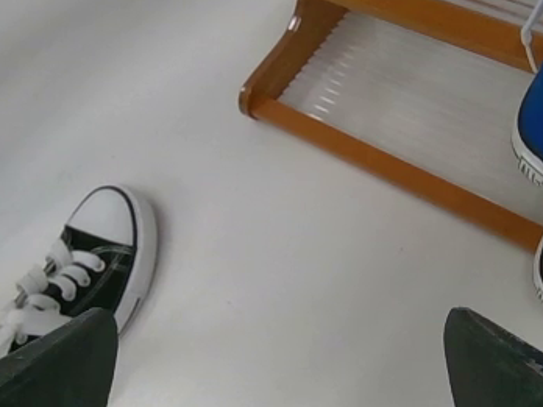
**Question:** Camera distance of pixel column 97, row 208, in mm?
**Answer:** 528 mm

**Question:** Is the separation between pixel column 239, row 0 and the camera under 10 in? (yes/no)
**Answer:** no

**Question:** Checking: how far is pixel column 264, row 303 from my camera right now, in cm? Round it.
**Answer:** 49 cm

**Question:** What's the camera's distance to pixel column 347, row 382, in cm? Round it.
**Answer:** 44 cm

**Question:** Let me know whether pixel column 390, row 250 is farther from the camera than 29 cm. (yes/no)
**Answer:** yes

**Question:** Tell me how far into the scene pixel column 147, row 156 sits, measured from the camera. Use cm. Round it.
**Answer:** 59 cm

